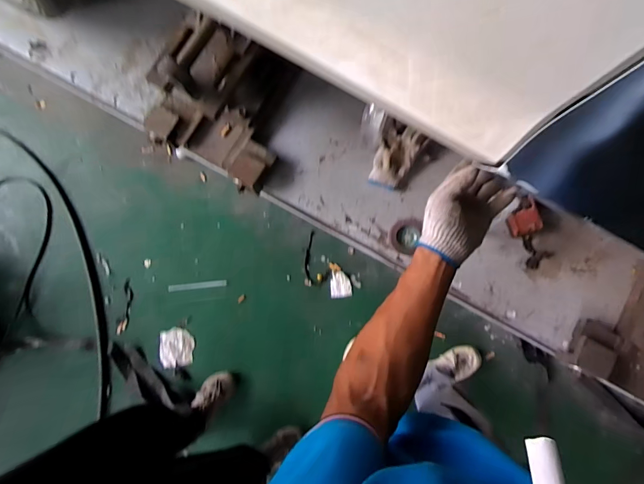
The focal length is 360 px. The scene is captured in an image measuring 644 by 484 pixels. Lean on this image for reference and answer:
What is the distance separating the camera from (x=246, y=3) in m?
0.425

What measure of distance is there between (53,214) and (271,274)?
1.024 metres

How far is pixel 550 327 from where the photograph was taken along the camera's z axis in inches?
34.27

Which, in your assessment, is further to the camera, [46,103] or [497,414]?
[46,103]

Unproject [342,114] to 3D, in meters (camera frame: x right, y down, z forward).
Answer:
(0.054, -0.337, 0.949)

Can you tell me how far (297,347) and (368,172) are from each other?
2.668 feet

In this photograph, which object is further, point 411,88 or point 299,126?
point 299,126

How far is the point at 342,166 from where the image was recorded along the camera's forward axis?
93.2 centimetres

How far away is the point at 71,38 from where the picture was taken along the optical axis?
3.258 feet

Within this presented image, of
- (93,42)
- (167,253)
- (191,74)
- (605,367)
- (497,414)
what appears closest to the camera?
(191,74)

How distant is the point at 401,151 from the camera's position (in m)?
0.905

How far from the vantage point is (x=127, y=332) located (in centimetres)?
153.1

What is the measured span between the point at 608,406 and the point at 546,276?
85.3cm

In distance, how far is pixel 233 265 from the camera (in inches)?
58.58

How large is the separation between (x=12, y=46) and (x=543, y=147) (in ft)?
4.239

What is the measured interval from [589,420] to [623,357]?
70.4cm

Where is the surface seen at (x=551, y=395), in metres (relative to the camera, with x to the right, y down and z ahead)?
(0.863, 0.576, 1.347)

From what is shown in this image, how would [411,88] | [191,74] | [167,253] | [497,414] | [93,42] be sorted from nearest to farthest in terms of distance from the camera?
1. [411,88]
2. [191,74]
3. [93,42]
4. [497,414]
5. [167,253]

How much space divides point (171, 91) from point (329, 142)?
405 millimetres

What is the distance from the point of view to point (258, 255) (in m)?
1.478

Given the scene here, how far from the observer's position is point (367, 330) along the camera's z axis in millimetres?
447

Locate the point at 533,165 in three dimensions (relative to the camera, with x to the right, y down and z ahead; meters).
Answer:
(0.229, -0.083, 0.390)
